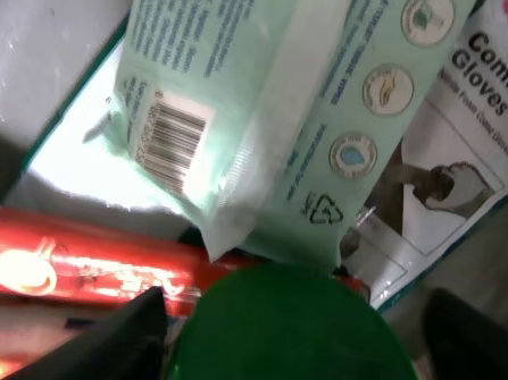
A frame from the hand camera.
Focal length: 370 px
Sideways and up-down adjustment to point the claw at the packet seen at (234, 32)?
left 13 millimeters; up 64 millimeters
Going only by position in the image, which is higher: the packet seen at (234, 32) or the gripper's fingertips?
the packet seen at (234, 32)
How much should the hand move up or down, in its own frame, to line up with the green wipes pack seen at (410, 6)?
up 70 millimeters
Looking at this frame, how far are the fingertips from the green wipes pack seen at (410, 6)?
81 millimeters
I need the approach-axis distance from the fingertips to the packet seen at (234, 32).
24 millimeters
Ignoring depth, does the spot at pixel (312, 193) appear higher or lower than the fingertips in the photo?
higher
